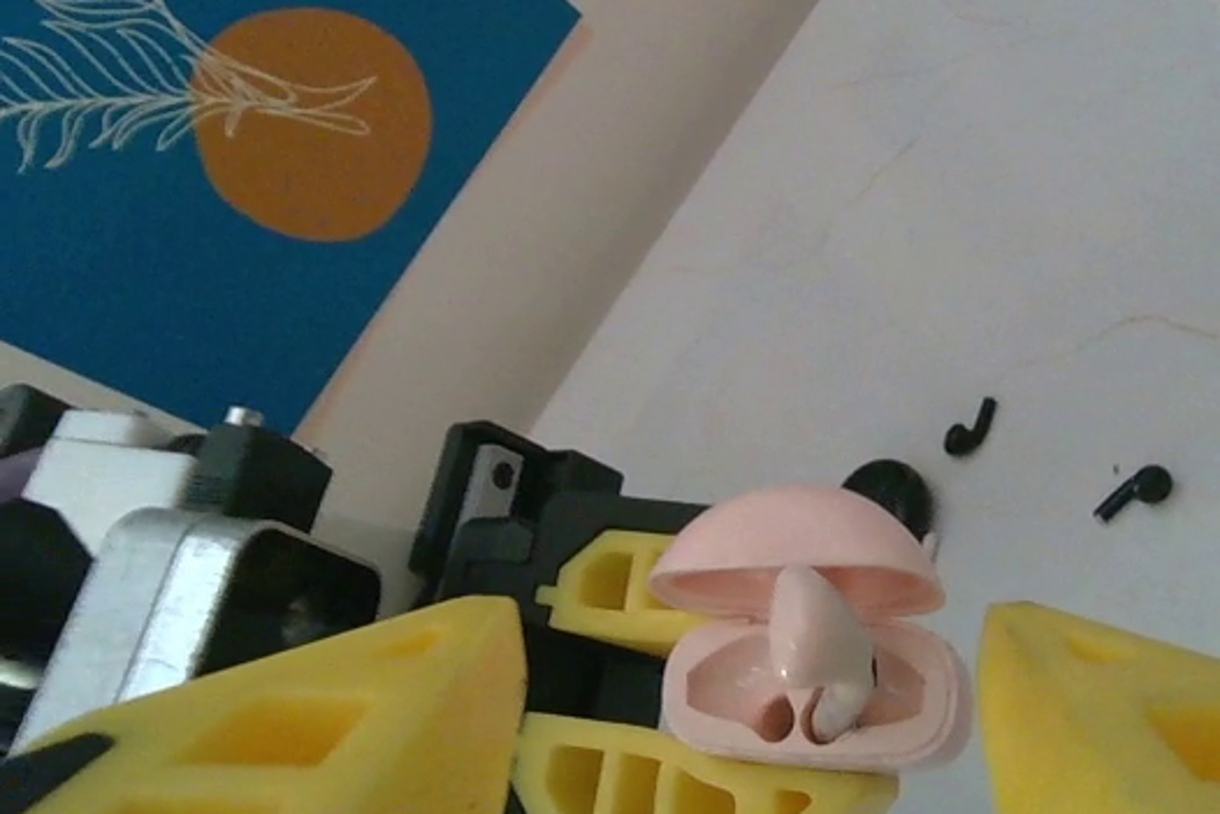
The depth at the smooth pink earbud near (822, 650) is 5 inches.
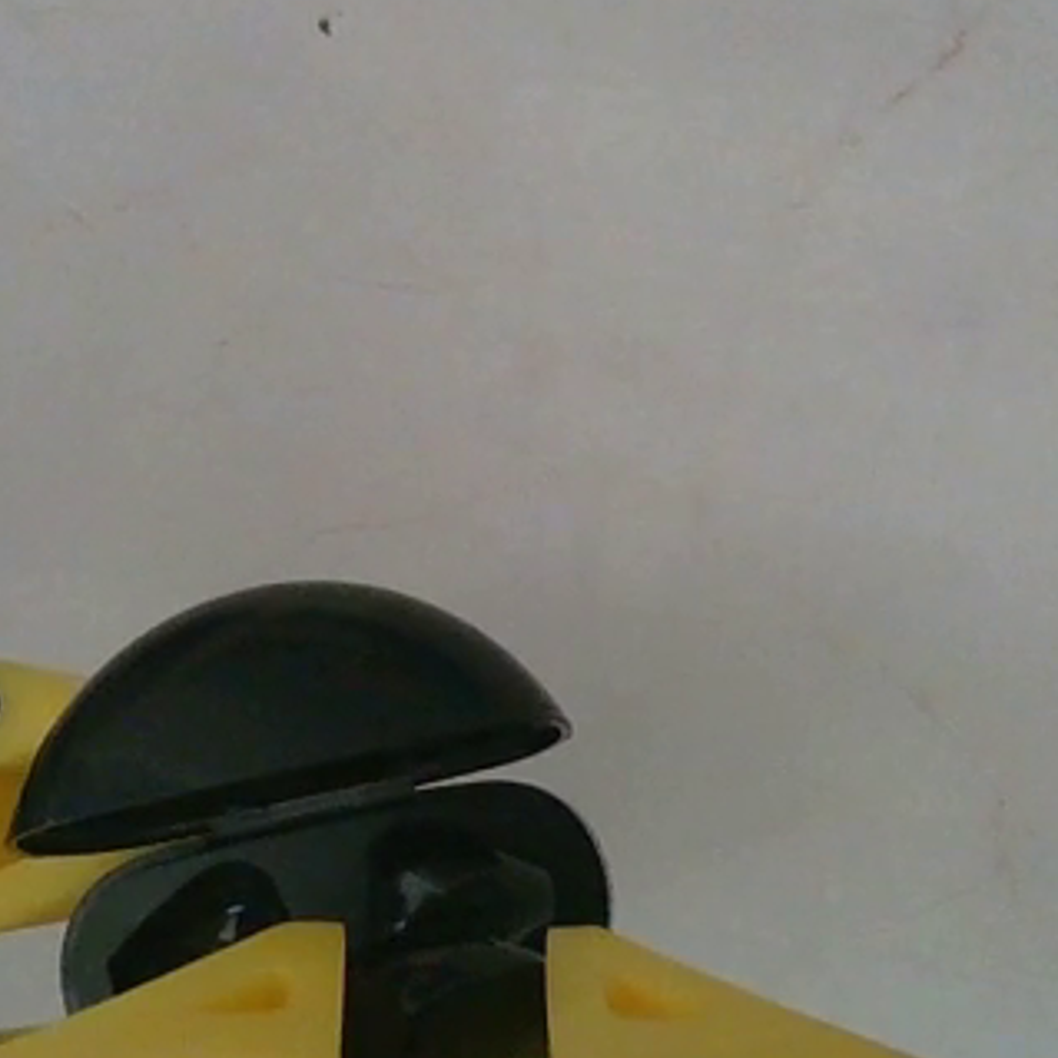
The depth at the lid near (313, 688) is 4 inches.
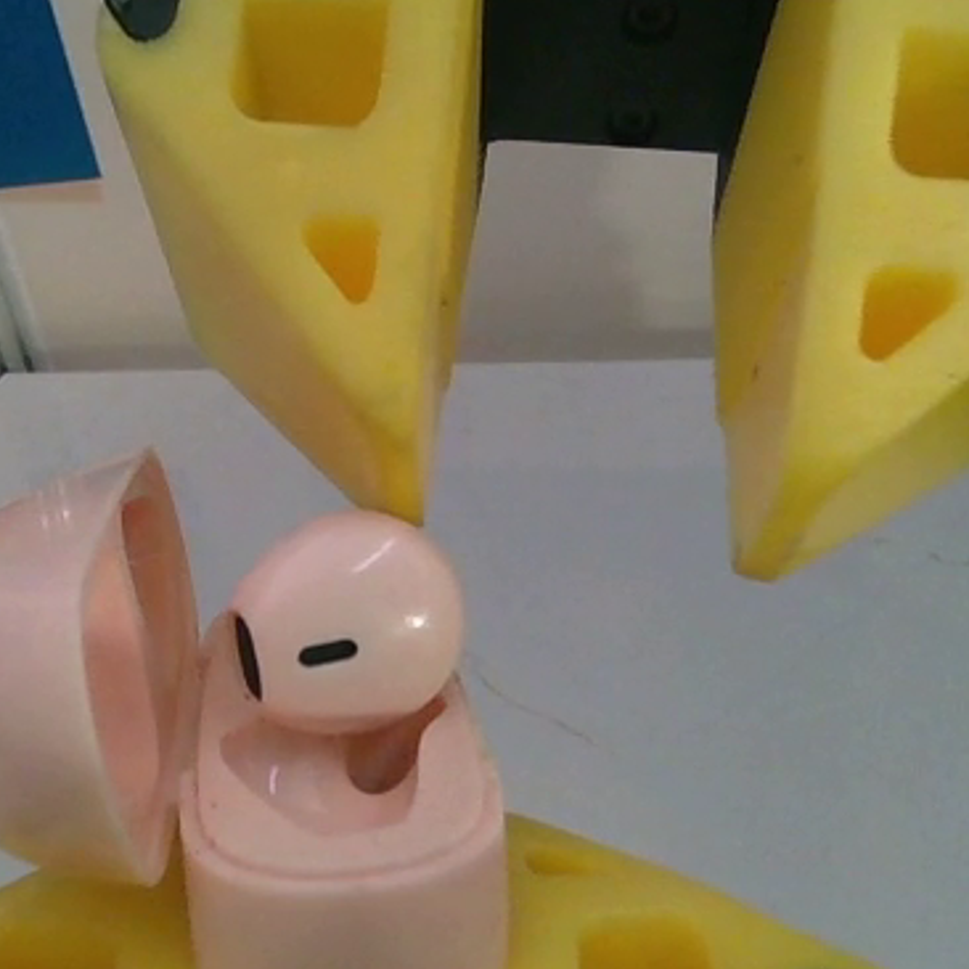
The depth at the earbud is 3 inches.
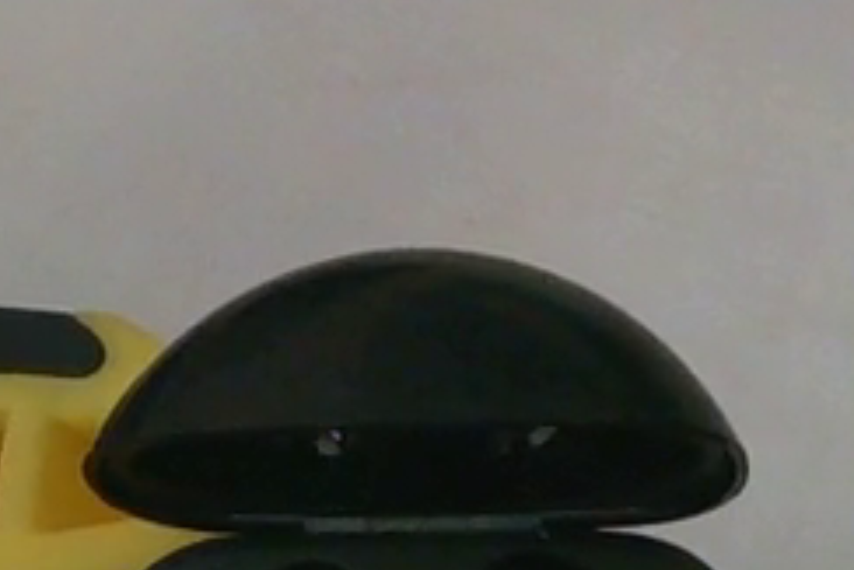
The depth at the lid is 4 inches.
